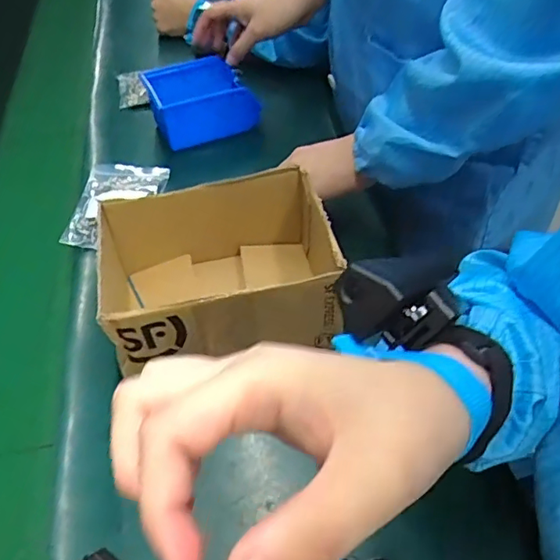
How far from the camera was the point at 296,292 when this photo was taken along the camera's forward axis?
1.415 ft

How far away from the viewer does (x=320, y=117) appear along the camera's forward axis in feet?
2.506

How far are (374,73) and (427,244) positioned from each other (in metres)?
0.188

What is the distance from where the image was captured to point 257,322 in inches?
17.59

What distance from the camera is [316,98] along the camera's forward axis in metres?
0.769

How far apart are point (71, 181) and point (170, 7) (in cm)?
36.4

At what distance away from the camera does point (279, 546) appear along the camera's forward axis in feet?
0.484

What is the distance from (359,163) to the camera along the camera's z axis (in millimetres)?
507

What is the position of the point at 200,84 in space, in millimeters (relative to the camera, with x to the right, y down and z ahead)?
(-115, -282, 781)

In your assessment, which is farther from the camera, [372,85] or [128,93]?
[128,93]

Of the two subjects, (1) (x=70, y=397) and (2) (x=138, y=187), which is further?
(2) (x=138, y=187)

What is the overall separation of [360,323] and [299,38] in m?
0.625

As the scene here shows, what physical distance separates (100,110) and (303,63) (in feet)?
1.025

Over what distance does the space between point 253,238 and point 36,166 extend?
477mm

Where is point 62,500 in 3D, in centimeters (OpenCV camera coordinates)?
(-16.5, 16.8, 41.3)

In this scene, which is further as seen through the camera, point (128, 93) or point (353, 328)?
point (128, 93)

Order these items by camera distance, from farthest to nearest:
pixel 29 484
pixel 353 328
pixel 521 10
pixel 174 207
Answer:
pixel 174 207
pixel 29 484
pixel 521 10
pixel 353 328

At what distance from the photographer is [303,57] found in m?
0.818

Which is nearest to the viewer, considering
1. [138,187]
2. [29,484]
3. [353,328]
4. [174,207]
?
[353,328]

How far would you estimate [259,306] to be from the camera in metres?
0.433

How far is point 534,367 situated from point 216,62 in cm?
64.2

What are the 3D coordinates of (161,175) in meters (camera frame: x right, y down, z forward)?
(-0.155, -0.136, 0.706)

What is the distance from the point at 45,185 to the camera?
86.3 cm
